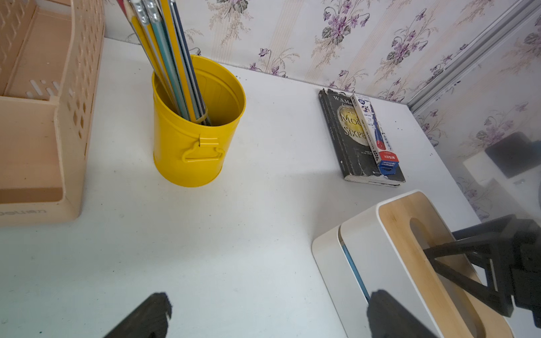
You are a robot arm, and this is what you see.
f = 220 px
Along the viewing direction, how far away is the spot at pixel (219,27)?

Roughly 41.4 centimetres

The white table near (231,237) and the spot at pixel (495,43): which one is nearer to the camera?

The white table near (231,237)

Which lies at the greater depth: the spot at pixel (71,144) or the white rounded-rectangular plastic tub near (330,268)?

The white rounded-rectangular plastic tub near (330,268)

